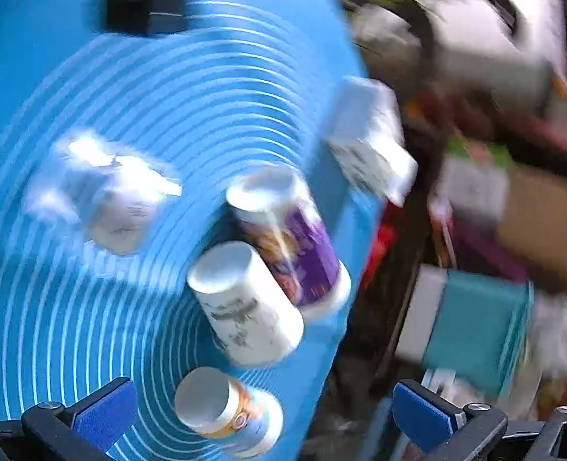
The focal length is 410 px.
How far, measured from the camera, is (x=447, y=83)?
130.8 centimetres

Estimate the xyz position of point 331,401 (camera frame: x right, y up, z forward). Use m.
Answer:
(0.132, -0.459, 1.029)

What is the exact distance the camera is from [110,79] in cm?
19.0

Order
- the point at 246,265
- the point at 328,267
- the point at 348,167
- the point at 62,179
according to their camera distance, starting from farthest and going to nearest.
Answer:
the point at 348,167
the point at 328,267
the point at 246,265
the point at 62,179

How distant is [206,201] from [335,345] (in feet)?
1.416

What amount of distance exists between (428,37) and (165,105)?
69.2cm

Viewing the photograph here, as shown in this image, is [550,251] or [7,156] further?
[550,251]

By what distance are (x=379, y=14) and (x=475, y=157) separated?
54.4cm

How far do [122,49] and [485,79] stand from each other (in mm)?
1367

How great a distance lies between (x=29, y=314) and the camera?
0.172 metres

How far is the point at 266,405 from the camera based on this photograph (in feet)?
1.073

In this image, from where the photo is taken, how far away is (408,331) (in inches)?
41.86

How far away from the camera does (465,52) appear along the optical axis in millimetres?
1167

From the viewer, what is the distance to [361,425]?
39.71 inches

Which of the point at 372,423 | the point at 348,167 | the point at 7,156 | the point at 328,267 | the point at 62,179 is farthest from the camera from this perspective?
the point at 372,423

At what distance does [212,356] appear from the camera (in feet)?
1.083

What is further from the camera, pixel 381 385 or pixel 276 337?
pixel 381 385

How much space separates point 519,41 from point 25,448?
37.20 inches

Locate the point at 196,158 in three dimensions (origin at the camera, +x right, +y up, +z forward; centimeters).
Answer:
(-5.7, 4.9, 26.5)

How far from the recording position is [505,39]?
1095mm

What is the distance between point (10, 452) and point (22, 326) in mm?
123

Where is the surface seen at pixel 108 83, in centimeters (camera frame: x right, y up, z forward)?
(-8.9, 7.9, 19.0)

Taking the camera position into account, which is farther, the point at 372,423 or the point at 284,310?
the point at 372,423
